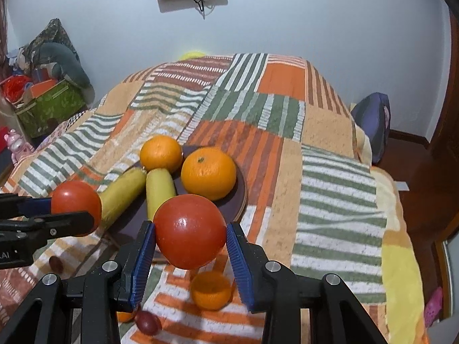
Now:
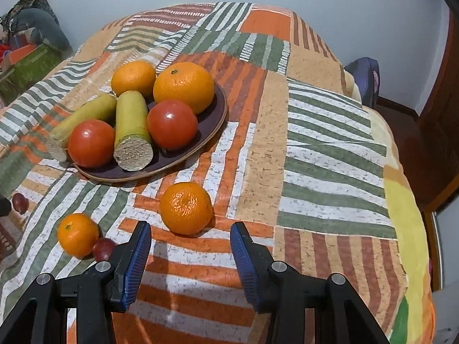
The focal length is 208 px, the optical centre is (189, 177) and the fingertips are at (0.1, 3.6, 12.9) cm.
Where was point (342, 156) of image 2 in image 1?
[344, 236]
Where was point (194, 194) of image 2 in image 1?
[217, 282]
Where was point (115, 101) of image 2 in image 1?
[145, 177]
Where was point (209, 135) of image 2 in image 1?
[231, 222]
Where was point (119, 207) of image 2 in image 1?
[153, 282]
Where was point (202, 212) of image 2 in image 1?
[223, 297]
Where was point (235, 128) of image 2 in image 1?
[253, 213]
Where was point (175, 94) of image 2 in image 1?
[202, 184]
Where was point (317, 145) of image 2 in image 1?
[323, 229]
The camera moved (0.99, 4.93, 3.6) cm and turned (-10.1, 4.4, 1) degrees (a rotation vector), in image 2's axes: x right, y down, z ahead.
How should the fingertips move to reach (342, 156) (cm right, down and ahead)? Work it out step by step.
Match in image 1: (344, 236)
Lens distortion: too large to triangulate
Estimated depth ~ 16.0 cm
Right of the camera ~ 14.8 cm
Down from the camera ~ -2.0 cm
From the fingertips = (right, down, depth) - fingertips = (14.8, -2.0, 16.0) - (0.1, 3.6, 12.9) = (14.7, -5.6, 3.1) cm
Between the fingers? no
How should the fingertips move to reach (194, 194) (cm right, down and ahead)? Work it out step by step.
Match in image 1: (217, 282)
Lens distortion: too large to triangulate
Estimated depth ~ 14.0 cm
Right of the camera = (x - centre x) * depth / focal length = (194 - 189) * 14.0 / 208 = 0.3 cm
Down from the camera = (y - centre y) * depth / focal length = (194 - 177) * 14.0 / 208 = 1.1 cm
From the fingertips = (right, down, depth) - fingertips = (0.3, 1.1, 14.0) - (0.1, 3.6, 12.9) = (0.2, -2.5, 1.1) cm
Between the fingers? no
